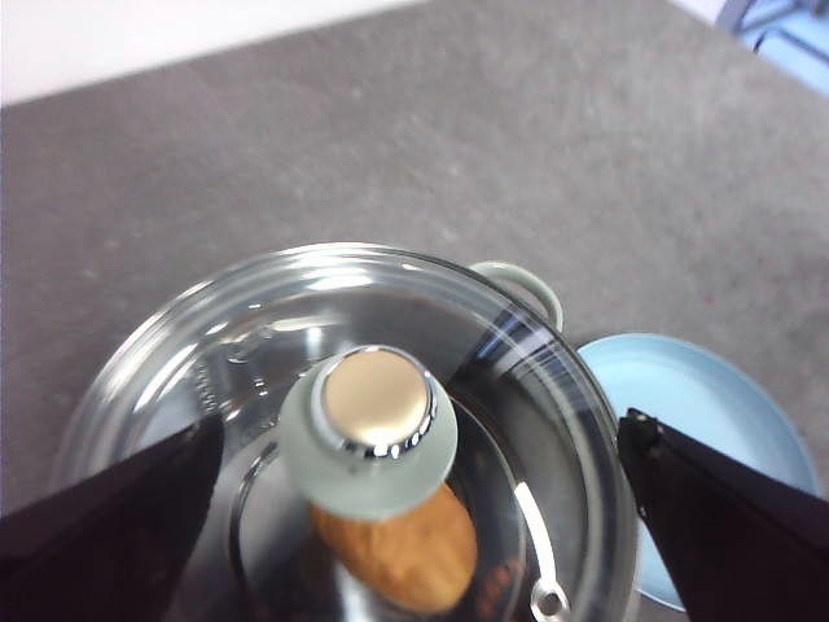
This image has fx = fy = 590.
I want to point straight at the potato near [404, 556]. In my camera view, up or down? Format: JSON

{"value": "down"}

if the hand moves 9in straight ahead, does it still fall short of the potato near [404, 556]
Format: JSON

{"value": false}

